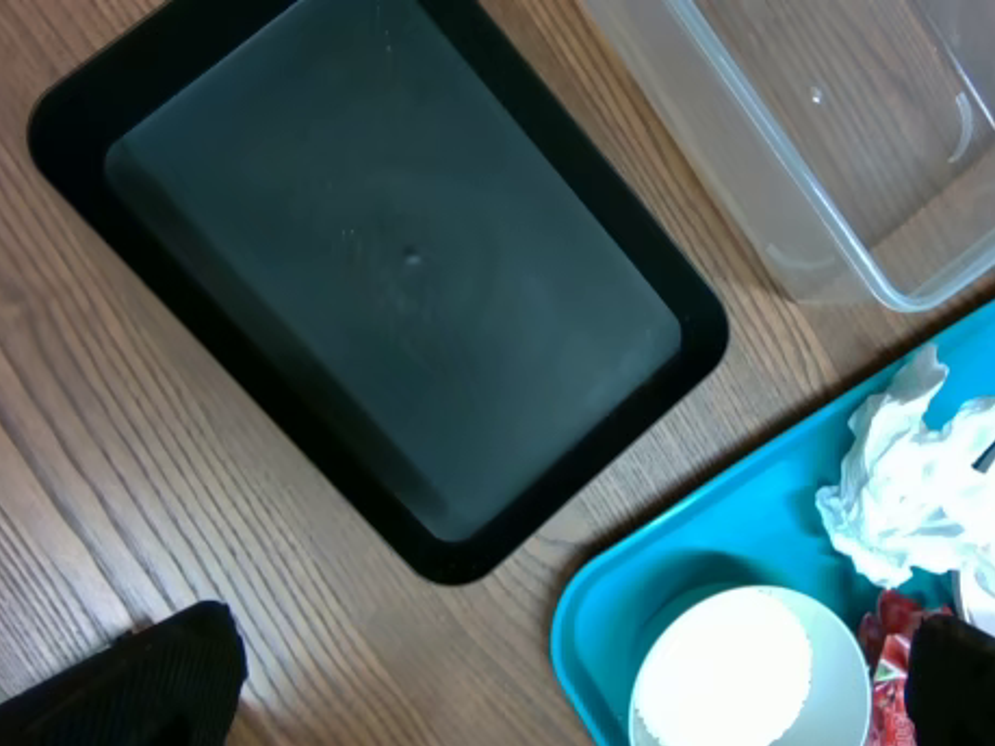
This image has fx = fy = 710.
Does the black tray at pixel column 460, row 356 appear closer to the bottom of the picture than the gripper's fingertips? No.
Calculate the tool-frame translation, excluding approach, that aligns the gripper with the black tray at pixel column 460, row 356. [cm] Left by 5.8 cm, down by 6.6 cm.
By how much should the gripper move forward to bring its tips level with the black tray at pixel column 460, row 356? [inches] About 9.9 in.
